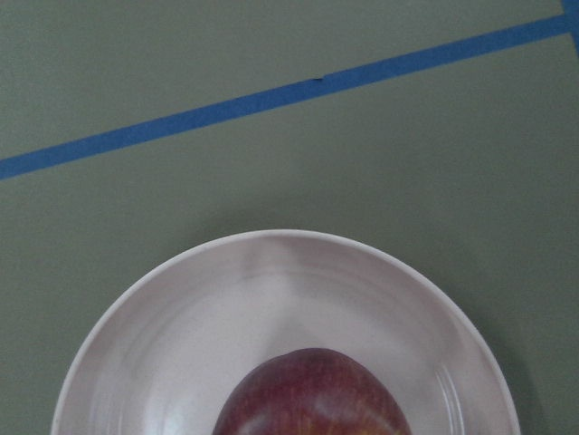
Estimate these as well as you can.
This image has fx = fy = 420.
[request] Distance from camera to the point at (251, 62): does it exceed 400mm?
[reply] no
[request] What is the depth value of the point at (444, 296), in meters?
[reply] 0.178
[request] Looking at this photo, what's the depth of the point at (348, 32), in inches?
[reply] 8.3
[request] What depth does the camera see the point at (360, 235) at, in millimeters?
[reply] 205
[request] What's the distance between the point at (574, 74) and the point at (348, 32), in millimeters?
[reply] 114
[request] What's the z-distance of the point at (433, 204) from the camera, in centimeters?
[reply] 20.5
